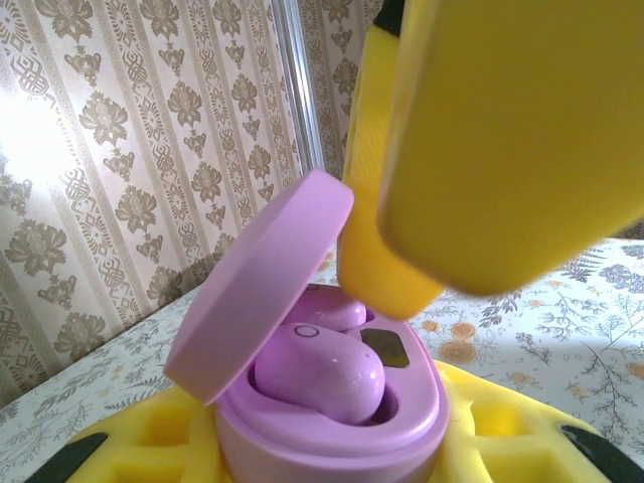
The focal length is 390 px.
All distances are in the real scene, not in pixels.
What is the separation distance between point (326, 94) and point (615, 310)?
649mm

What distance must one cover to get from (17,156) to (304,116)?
0.539 metres

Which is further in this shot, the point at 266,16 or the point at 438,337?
the point at 266,16

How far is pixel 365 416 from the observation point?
57mm

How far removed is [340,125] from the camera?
85.2 cm

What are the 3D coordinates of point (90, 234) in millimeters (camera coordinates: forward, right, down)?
(544, -329, -10)

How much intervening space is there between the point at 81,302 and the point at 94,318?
32 mm

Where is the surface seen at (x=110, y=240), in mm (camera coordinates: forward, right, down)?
(569, -314, -2)

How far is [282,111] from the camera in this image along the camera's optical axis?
84.6 cm

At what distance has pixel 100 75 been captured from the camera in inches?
21.17

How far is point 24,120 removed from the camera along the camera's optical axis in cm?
47.1

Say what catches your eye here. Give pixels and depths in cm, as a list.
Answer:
- lilac charging case (333,448): 5.0 cm
- wallpaper (40,131): 48.6 cm

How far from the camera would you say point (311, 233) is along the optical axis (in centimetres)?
4.7

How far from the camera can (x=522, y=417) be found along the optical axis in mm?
65

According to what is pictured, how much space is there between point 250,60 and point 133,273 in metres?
0.454

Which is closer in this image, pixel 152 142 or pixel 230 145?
pixel 152 142

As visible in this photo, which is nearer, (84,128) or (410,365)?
(410,365)

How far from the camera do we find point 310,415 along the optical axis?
54 mm
